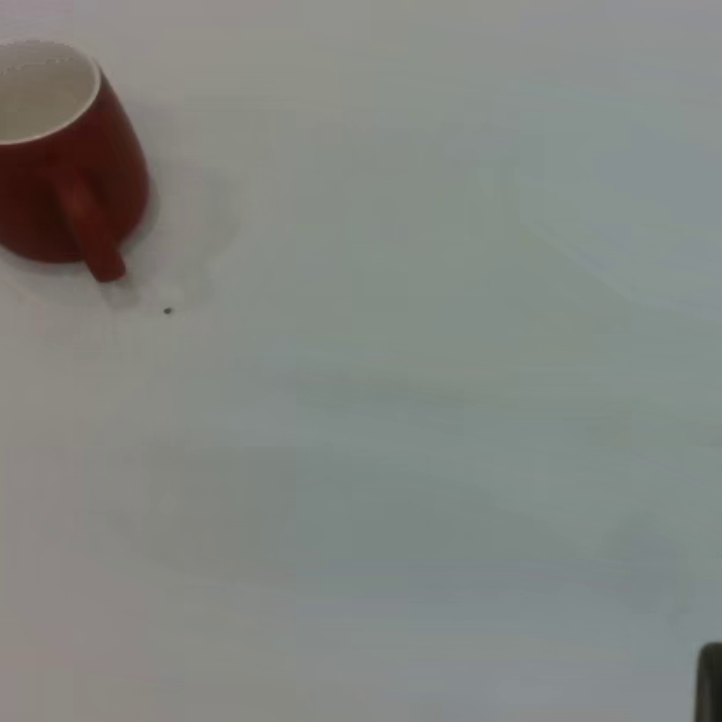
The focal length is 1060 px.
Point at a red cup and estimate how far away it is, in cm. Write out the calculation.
Position in the image: (53, 157)
Edge pixels: (54, 44), (54, 262)
Size in the image = 262 - 44 = 218 px
Real size: about 10.9 cm
Depth = focal length * real size / size in the image = 1060 * 10.9 / 218 = 53.0 cm
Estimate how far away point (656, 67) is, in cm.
65.7
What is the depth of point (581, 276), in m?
0.575
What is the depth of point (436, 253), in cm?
58.0
